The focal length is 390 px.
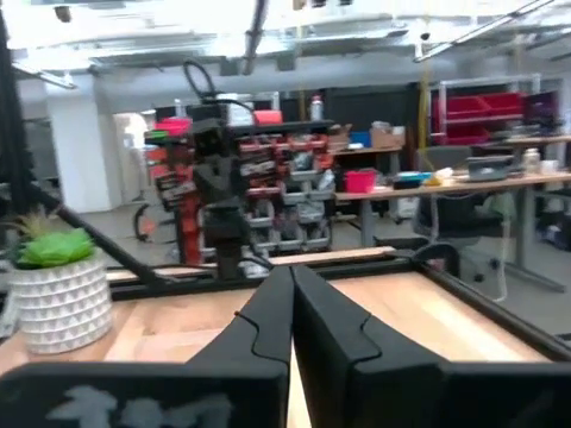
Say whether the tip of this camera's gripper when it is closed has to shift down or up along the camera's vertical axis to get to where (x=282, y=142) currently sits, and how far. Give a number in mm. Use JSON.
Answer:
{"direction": "up", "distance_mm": 471}

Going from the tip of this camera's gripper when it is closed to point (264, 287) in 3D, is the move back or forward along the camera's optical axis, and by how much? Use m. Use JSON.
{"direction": "back", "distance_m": 0.021}

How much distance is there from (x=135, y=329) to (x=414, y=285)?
1.607 feet

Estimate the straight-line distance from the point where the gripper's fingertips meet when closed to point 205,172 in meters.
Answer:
0.463

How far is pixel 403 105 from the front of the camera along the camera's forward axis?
4421 mm

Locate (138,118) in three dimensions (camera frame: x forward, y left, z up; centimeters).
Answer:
(510.0, 201.7, 131.0)

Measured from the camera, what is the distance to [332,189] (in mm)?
2458

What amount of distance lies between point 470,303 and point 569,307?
2496 mm

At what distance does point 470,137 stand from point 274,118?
9.600 feet

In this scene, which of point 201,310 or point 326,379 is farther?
point 201,310

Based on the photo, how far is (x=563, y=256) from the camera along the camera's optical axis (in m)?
3.552

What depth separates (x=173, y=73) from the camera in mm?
5070

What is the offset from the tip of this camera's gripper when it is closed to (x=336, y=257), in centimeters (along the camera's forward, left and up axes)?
(76.0, -10.9, -7.7)

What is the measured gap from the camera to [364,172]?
2545mm

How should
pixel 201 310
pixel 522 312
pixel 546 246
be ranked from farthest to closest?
pixel 546 246 → pixel 522 312 → pixel 201 310

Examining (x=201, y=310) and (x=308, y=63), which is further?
(x=308, y=63)

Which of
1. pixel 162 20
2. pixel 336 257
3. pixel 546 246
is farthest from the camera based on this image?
pixel 162 20

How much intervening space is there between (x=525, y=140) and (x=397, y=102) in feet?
4.251

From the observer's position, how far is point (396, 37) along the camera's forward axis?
505.9 centimetres

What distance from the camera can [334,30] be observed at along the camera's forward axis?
16.060ft

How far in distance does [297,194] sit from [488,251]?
7.284 ft

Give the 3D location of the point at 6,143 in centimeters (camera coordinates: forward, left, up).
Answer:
(62.2, 48.4, 12.3)

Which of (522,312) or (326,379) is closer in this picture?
(326,379)

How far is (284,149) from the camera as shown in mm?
2416

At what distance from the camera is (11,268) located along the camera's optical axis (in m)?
0.520

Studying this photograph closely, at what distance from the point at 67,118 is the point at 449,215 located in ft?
15.647

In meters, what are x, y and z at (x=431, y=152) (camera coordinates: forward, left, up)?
(3.031, -1.097, 0.466)
